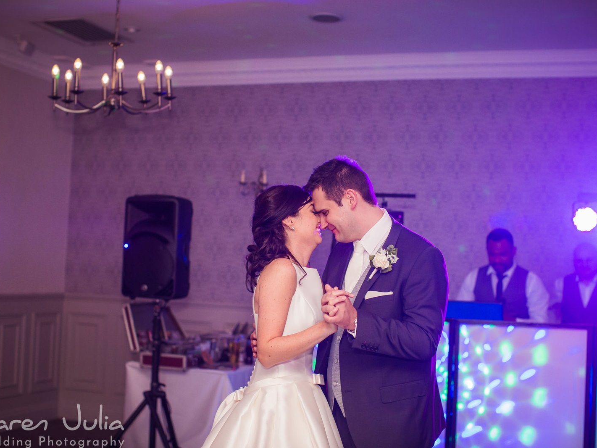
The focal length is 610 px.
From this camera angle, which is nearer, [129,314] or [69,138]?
[129,314]

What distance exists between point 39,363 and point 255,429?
4.82 m

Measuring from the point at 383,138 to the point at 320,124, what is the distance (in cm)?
65

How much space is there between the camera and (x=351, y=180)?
2473 mm

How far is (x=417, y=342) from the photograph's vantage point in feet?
7.04

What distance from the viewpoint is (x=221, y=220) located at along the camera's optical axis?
6211 mm

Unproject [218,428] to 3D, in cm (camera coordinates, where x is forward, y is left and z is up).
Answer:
(231, 30, -77)

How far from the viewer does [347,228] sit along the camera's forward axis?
248 centimetres

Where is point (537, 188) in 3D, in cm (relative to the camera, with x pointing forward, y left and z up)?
(545, -215, 32)

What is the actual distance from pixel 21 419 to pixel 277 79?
4187mm

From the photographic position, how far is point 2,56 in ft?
19.1

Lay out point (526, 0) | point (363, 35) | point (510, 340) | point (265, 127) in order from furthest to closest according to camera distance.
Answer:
point (265, 127), point (363, 35), point (526, 0), point (510, 340)

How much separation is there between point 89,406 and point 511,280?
14.5ft

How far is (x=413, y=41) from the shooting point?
5.29 meters

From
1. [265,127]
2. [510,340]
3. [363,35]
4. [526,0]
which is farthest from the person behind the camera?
[265,127]

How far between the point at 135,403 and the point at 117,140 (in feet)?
9.85

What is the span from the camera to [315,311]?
235 cm

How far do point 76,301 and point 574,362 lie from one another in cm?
507

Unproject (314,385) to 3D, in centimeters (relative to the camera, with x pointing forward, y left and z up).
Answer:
(237, -6, -63)

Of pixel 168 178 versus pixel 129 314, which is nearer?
pixel 129 314

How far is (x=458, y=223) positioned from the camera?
5.59m

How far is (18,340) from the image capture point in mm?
6042

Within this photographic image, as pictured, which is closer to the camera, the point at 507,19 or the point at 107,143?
the point at 507,19
